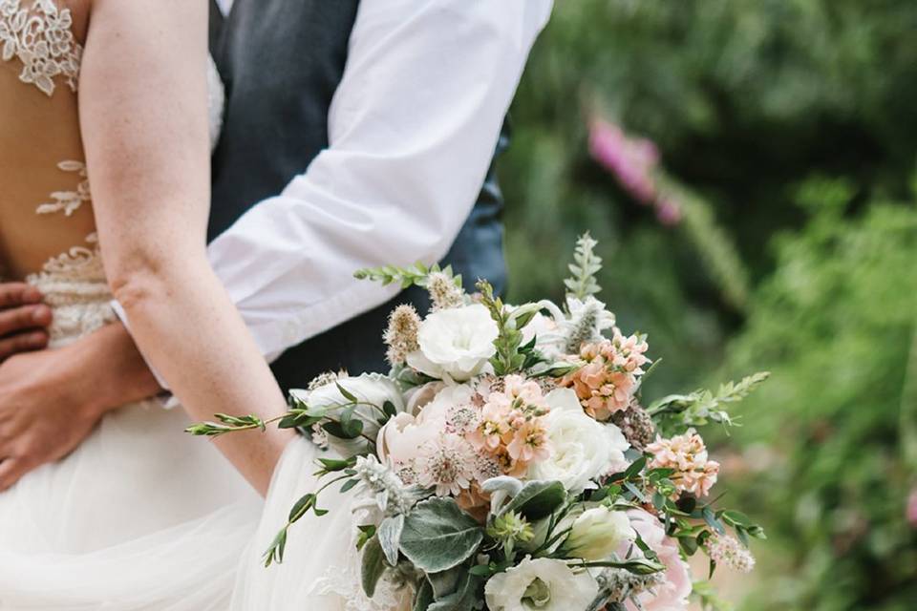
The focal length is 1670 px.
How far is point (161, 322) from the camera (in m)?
1.14
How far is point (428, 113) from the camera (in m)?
1.24
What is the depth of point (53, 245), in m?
1.27
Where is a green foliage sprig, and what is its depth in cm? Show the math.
Location: (703, 404)
Opposite edges: (654, 419), (769, 376)
Size in pixels = √((769 - 654)² + (419 - 376)²) = 123 px
Real size ≈ 8.1 cm
Distance from the camera = focal length × real size / size in pixels = 1670 × 8.1 / 123 = 110.0 cm
